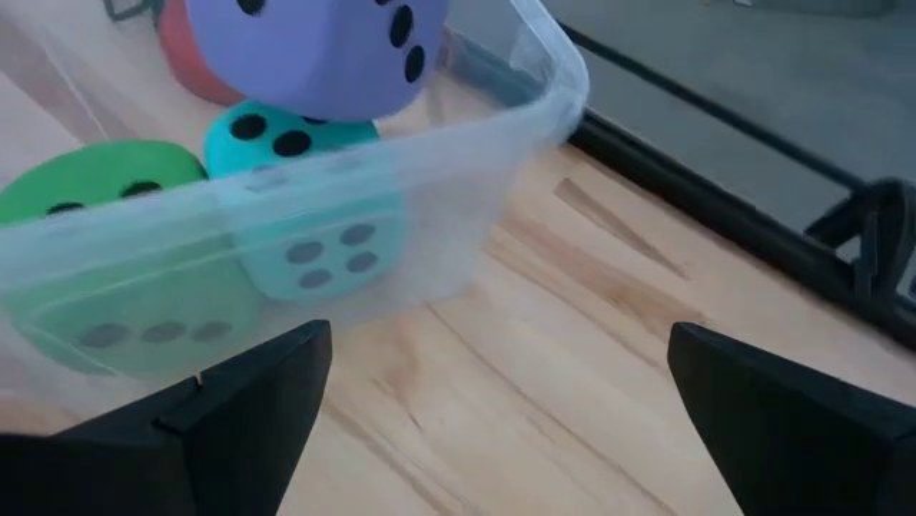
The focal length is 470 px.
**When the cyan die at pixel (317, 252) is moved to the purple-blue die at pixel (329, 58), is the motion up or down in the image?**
up

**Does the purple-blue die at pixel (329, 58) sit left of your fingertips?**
yep

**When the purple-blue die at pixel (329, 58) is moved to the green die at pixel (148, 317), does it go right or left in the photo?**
left

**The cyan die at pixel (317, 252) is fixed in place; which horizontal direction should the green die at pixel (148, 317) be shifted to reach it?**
right

